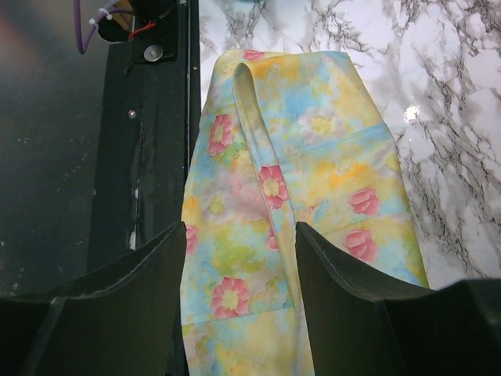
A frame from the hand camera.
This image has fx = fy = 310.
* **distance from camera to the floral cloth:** 0.324 metres
